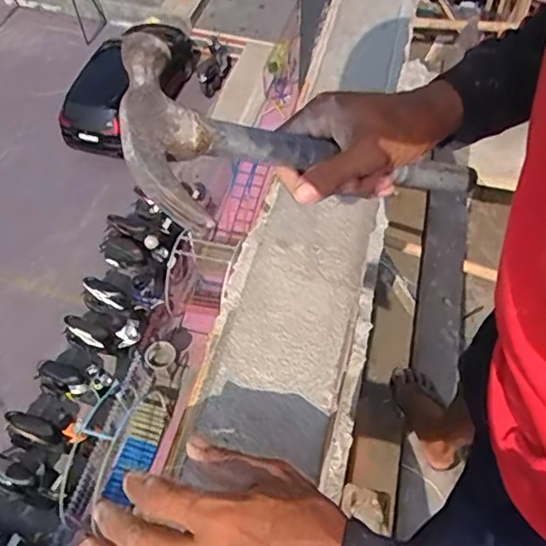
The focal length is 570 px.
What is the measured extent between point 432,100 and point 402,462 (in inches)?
39.48

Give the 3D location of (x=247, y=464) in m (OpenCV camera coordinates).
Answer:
(-0.017, 0.125, 0.375)

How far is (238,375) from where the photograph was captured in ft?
1.660

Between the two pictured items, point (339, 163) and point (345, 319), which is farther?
point (345, 319)

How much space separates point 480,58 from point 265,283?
26.9 centimetres

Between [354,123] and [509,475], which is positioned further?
[509,475]

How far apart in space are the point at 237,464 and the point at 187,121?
0.744 feet

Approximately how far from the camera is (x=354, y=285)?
559mm

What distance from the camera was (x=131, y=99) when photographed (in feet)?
1.193

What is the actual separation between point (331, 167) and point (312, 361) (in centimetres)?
18.1

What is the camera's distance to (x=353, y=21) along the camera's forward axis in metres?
0.814

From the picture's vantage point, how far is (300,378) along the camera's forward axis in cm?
50.4

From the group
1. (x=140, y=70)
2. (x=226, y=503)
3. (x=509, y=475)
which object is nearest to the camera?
(x=226, y=503)

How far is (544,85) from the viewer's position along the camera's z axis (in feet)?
1.145

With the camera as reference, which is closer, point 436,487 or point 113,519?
point 113,519

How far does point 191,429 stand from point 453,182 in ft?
1.012

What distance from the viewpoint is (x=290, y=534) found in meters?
0.331

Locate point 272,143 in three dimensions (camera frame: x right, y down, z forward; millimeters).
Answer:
(0, -92, 409)

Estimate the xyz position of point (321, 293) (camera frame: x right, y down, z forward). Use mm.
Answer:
(47, 20, 554)

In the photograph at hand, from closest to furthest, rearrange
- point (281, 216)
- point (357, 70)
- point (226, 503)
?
point (226, 503), point (281, 216), point (357, 70)

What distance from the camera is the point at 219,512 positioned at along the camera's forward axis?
32.9 centimetres

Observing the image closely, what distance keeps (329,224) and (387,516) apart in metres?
0.848

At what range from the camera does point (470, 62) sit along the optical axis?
1.471 feet
